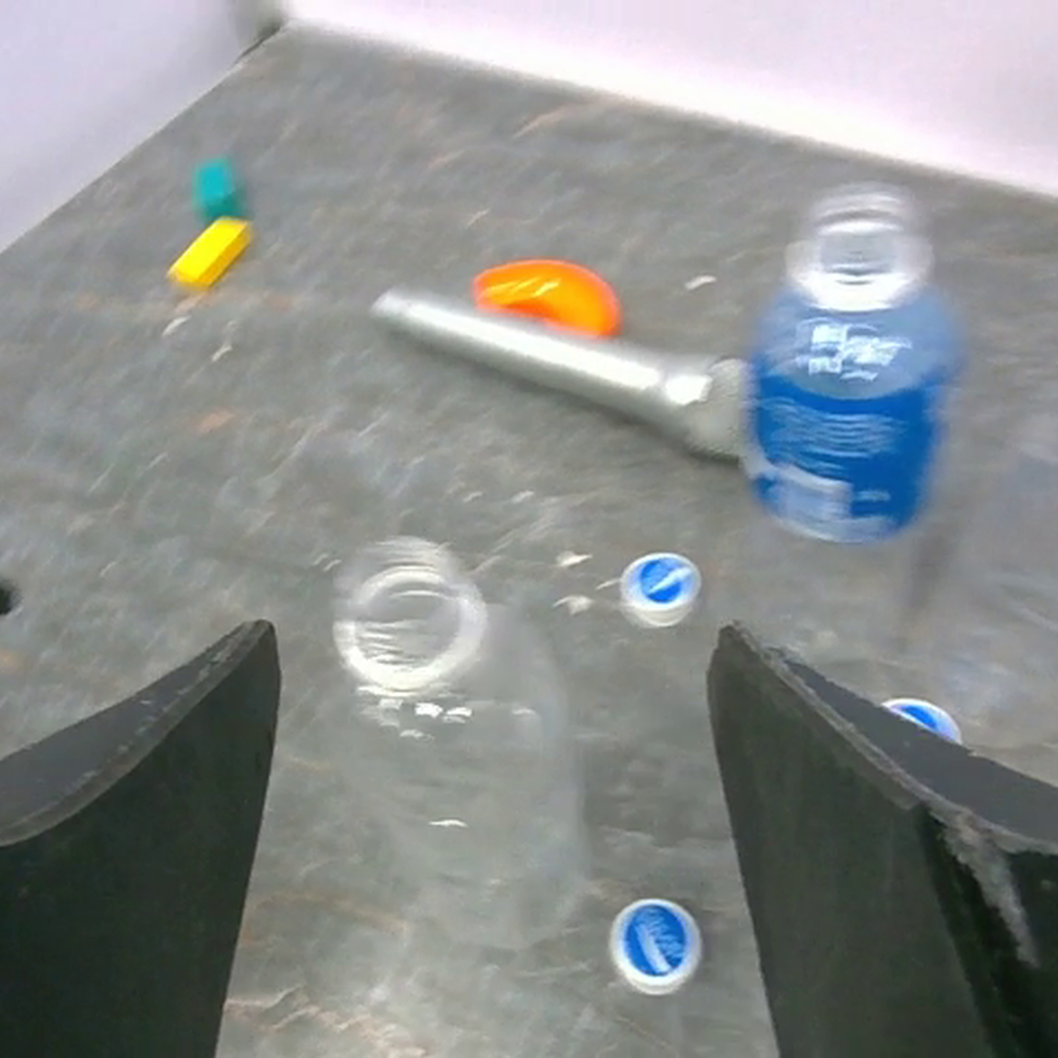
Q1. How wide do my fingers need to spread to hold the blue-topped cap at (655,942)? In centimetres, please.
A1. 3cm

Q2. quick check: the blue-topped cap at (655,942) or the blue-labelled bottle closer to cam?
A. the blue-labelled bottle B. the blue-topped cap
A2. A

